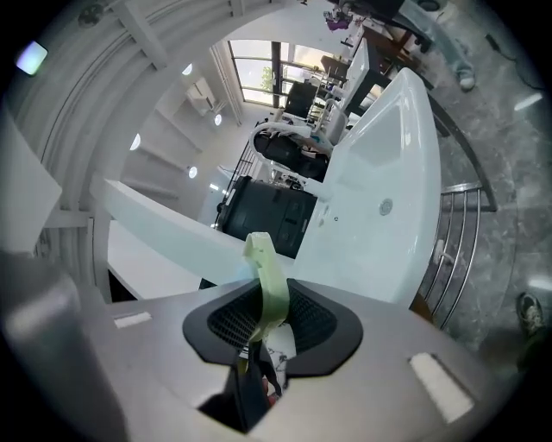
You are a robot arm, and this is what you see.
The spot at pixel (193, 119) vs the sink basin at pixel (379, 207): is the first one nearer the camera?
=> no
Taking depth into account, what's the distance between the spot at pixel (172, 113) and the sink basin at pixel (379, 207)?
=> 6.05 meters
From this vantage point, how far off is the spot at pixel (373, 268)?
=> 0.34 meters
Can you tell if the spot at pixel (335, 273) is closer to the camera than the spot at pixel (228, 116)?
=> yes
